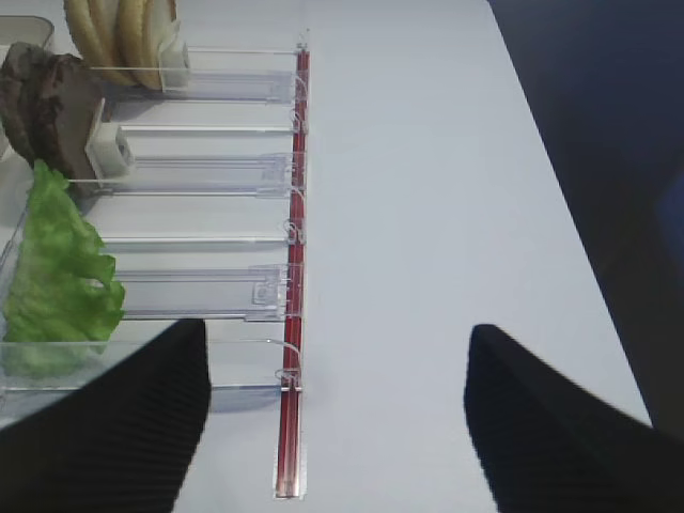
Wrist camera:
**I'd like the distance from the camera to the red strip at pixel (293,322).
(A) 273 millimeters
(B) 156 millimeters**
(A) 273 millimeters

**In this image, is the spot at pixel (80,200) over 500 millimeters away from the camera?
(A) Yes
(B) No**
(B) No

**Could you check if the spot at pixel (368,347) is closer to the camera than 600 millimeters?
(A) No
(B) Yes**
(B) Yes

